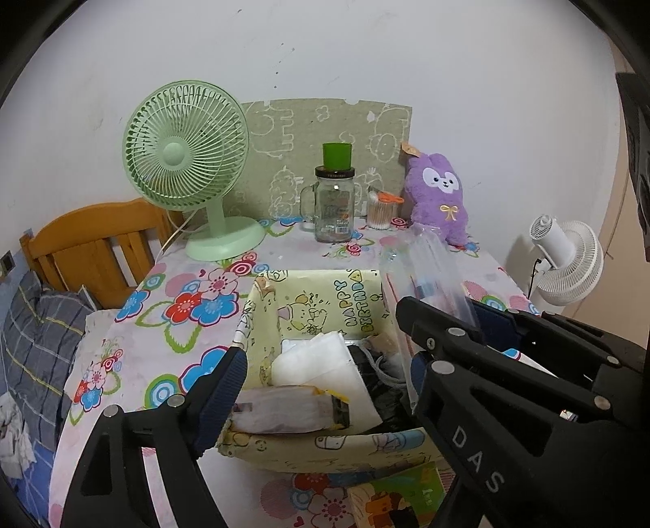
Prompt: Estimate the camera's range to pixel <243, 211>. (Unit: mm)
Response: The camera sees pixel <243, 211> at a depth of 567 millimetres.

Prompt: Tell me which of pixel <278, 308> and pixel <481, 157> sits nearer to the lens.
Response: Depth-wise, of pixel <278, 308> and pixel <481, 157>, the nearer is pixel <278, 308>.

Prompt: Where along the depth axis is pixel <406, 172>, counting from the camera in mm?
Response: Pixel <406, 172> appears at a camera distance of 535 millimetres.

